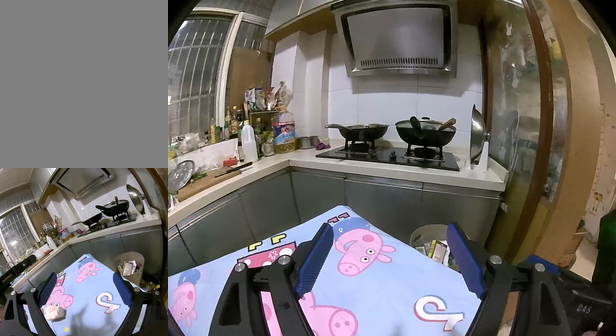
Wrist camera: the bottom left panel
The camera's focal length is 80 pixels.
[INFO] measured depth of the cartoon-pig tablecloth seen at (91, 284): 38 cm
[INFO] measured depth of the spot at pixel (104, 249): 81 cm
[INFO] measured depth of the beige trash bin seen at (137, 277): 35 cm
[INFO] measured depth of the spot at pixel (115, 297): 26 cm
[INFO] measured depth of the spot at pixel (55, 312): 26 cm
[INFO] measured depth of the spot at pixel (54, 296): 41 cm
